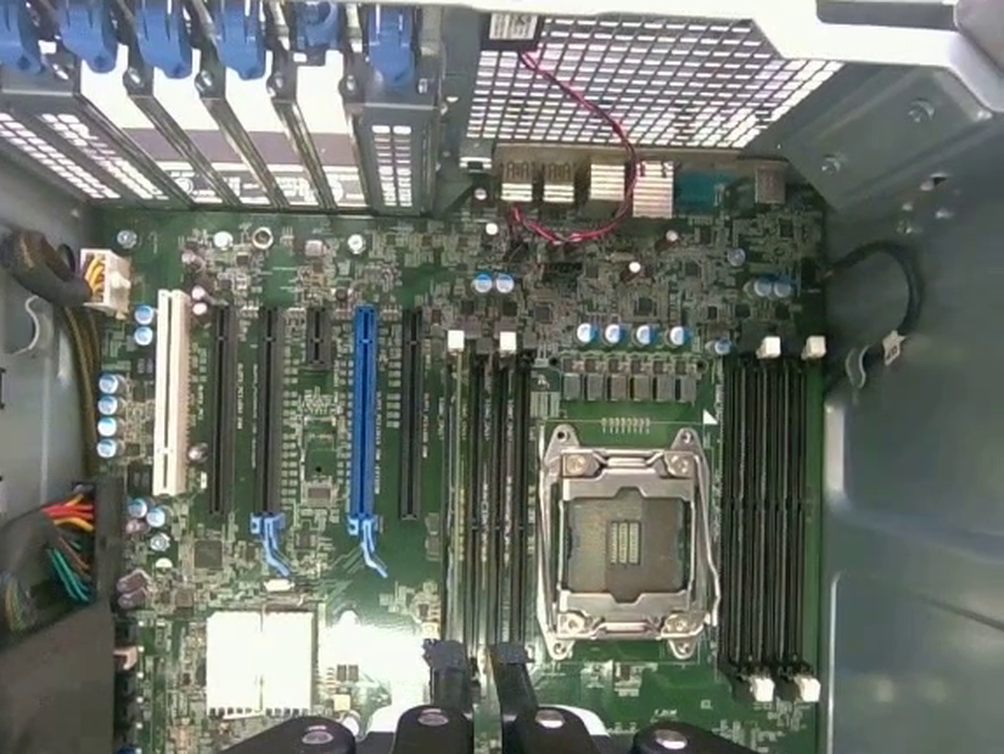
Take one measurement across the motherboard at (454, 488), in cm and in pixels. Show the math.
Physical size ≈ 30.7 cm
Edge pixels: (131, 496), (820, 479)
Size in pixels = √((820 − 131)² + (496 − 479)²) = 689 px
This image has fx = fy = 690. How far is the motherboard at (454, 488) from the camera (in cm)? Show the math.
Depth = focal length × physical size / size in pixels = 690 × 30.7 / 689 = 30.7 cm
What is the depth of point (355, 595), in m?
0.30
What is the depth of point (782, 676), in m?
0.30
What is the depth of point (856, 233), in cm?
28.8
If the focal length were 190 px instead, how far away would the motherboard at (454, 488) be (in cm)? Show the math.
Depth = focal length × physical size / size in pixels = 190 × 30.7 / 689 = 8.5 cm
